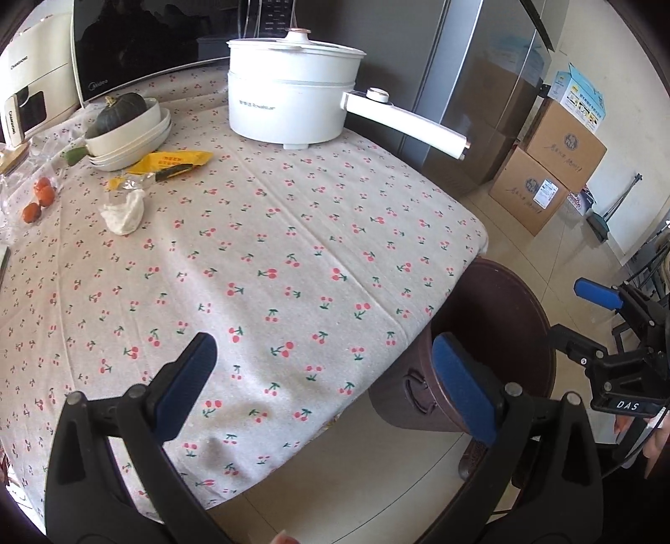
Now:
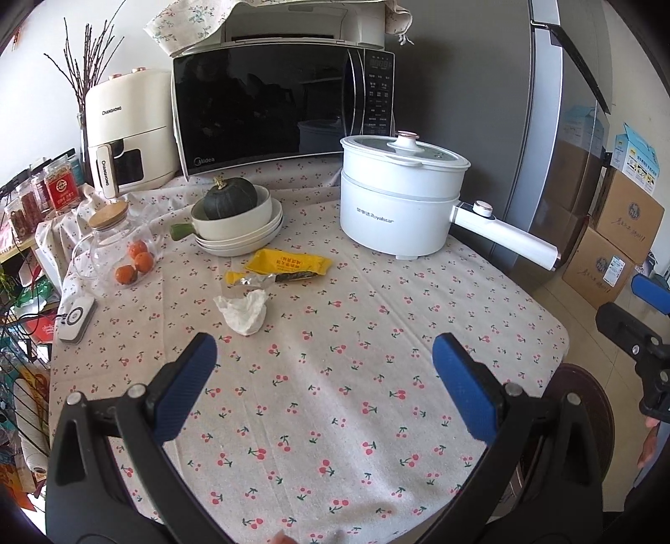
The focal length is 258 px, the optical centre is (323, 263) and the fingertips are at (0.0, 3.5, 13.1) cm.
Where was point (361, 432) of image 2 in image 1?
[226, 317]
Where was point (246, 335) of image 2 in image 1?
[125, 234]
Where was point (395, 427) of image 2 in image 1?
[263, 309]
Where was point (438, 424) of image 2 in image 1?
[315, 306]
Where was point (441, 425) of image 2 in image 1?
[319, 308]
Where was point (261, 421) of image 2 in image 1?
[133, 317]
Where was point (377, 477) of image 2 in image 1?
[246, 370]
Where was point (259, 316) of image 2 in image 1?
[135, 213]
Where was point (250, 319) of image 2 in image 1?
[125, 216]
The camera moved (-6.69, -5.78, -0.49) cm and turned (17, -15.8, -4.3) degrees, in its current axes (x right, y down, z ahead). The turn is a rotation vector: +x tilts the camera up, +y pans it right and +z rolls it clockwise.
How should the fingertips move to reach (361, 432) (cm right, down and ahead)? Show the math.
In image 1: (226, 317)
Lens distortion: too large to triangulate
Depth ≈ 20.3 cm
Right of the camera ≈ 3.5 cm
Down from the camera ≈ 16.0 cm
From the fingertips = (right, down, depth) − fingertips = (3.5, 16.0, 20.3) − (0.0, 3.5, 13.1) = (3.5, 12.5, 7.2) cm
Would closing now pinch that exact spot? no
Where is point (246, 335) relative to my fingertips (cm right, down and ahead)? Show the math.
In image 1: (125, 234)
Lens distortion: too large to triangulate
Depth ≈ 29.2 cm
Right of the camera ≈ -9.2 cm
Down from the camera ≈ 8.7 cm
From the fingertips = (right, down, depth) − fingertips = (-9.2, 8.7, 29.2) − (0.0, 3.5, 13.1) = (-9.2, 5.2, 16.1) cm
Would closing now pinch that exact spot? no
